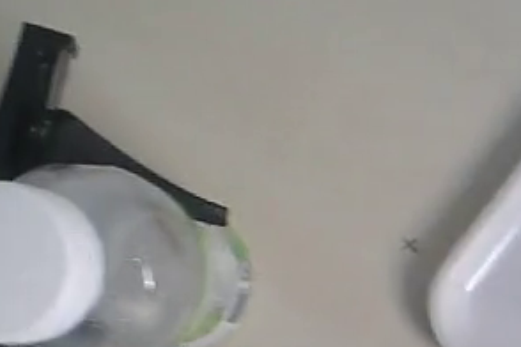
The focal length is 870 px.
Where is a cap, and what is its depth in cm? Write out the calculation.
Location: (11, 262)
Edges: (12, 183), (12, 344)
Size in pixels = 344 − 183 = 161 px
Real size ≈ 4.0 cm
Depth = focal length × real size ÷ size in pixels = 870 × 4.0 ÷ 161 = 21.6 cm
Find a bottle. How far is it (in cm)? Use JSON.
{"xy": [78, 268], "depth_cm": 21.5}
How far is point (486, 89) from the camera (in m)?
0.423
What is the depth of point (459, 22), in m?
0.433
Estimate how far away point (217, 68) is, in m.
0.462
